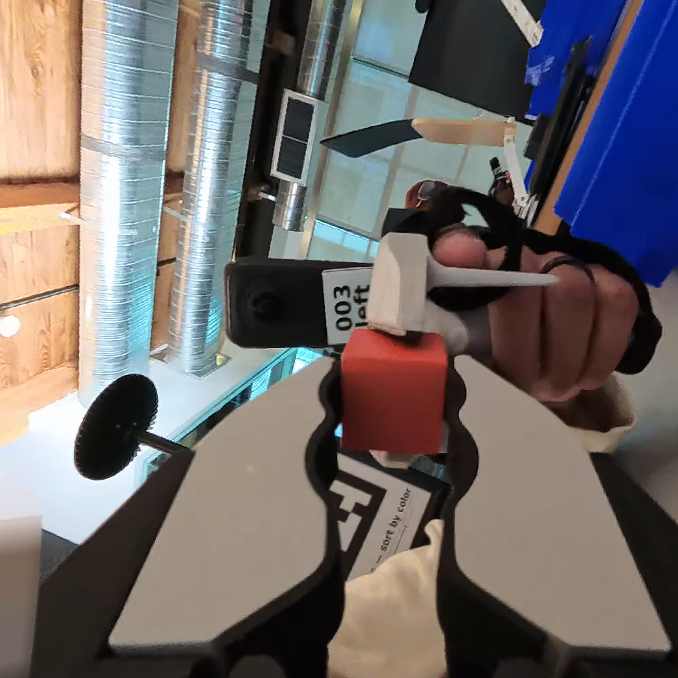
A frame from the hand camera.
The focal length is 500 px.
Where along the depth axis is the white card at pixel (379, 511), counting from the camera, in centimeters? Its depth is about 74.6 centimeters.
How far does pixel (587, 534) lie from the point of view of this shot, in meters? It's roughly 0.070 meters from the lens.
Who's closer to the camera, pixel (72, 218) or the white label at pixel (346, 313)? The white label at pixel (346, 313) is closest.
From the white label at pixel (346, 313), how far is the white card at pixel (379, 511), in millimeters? That's roughly 555 millimeters.
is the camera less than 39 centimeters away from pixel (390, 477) No
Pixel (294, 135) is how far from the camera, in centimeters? That's 465.8 centimeters.
